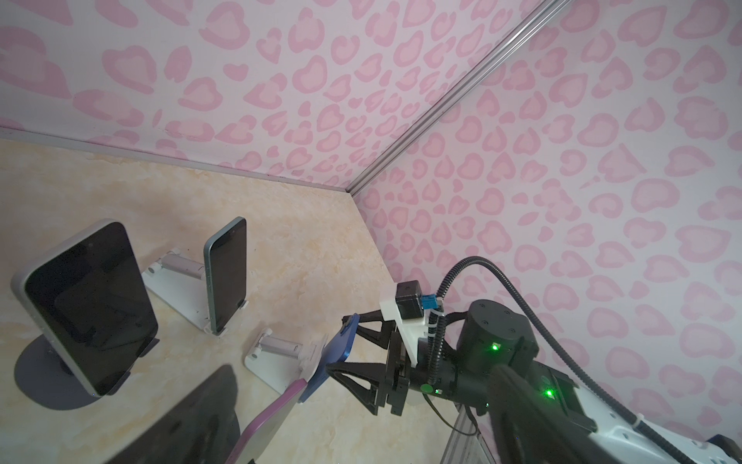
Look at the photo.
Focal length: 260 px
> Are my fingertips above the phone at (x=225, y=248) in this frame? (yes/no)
no
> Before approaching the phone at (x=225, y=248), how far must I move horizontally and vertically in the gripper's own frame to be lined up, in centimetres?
left by 16.4 cm; down by 7.0 cm
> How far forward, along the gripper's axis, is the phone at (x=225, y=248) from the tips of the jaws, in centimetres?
20.6 cm
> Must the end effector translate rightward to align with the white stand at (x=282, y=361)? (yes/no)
no
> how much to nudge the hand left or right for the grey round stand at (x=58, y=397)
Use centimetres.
left by 29.1 cm
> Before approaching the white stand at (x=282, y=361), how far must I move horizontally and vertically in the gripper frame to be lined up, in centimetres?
left by 13.0 cm; down by 27.9 cm
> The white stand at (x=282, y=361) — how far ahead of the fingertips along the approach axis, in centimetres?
22.4 cm
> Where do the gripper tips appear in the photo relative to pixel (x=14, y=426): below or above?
above
